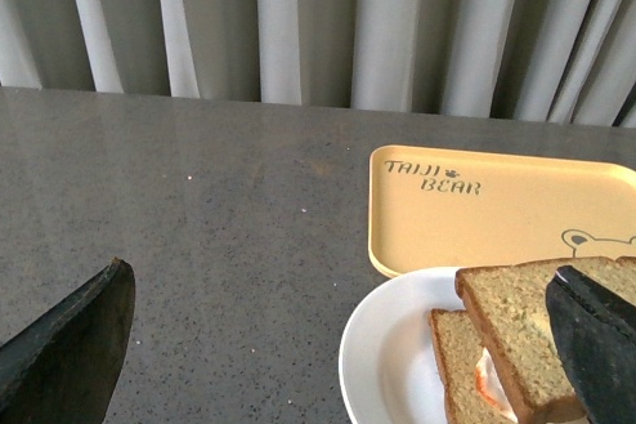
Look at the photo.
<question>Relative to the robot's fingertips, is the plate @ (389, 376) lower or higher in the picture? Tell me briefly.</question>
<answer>In the picture, the plate @ (389, 376) appears lower than the robot's fingertips.</answer>
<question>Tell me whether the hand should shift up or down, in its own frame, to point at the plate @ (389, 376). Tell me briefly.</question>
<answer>Move down.</answer>
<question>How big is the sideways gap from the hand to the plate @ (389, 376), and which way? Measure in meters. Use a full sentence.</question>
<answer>The lateral offset of the plate @ (389, 376) from the gripper fingertips is 0.058 m right.</answer>
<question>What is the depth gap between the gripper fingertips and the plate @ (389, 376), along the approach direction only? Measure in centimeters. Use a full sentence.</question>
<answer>The forward offset of the plate @ (389, 376) from the gripper's fingertips along the gripper's pointing direction is 15.3 cm.</answer>
